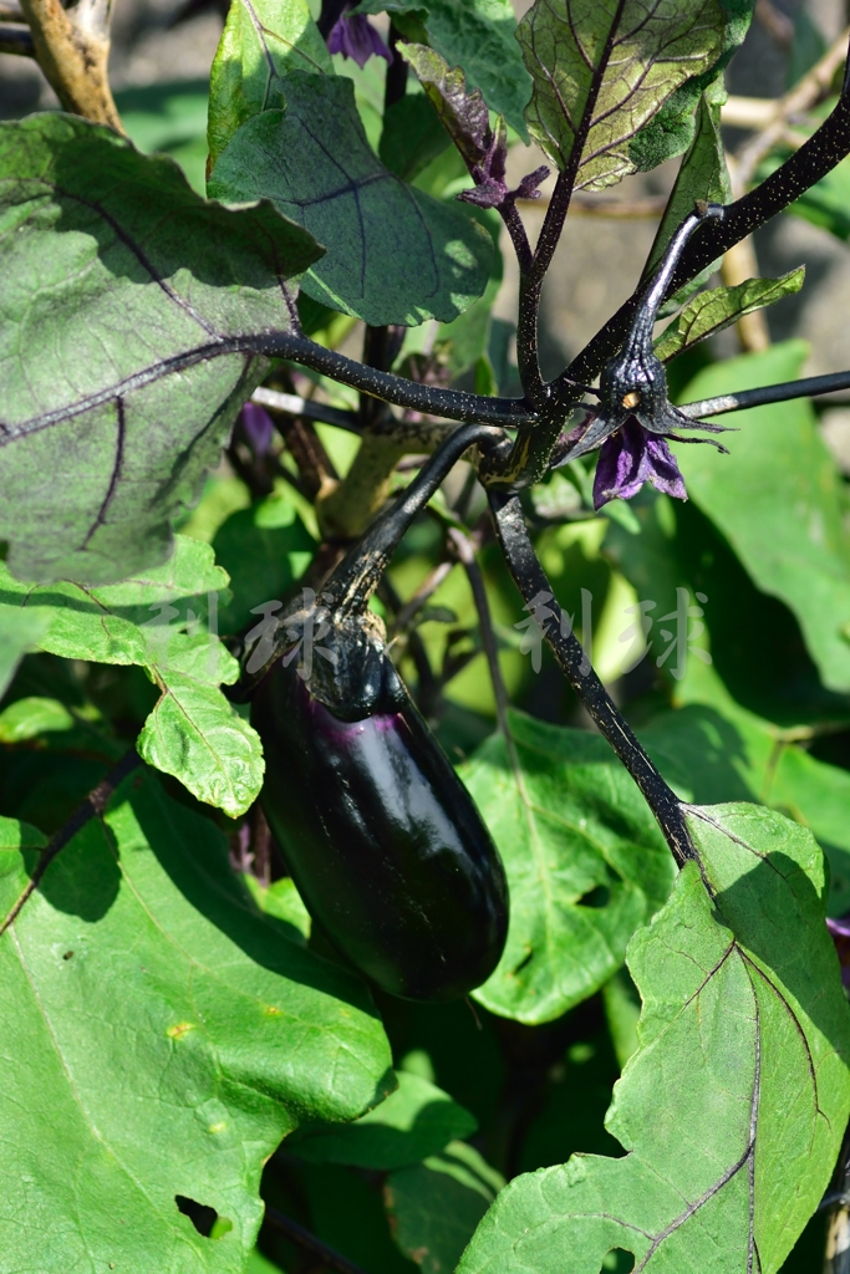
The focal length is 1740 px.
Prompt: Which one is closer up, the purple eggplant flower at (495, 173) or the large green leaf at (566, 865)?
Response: purple eggplant flower

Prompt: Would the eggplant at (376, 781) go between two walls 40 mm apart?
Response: No.

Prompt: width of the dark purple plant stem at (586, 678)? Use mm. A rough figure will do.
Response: 7

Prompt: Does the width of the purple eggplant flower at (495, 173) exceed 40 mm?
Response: No.

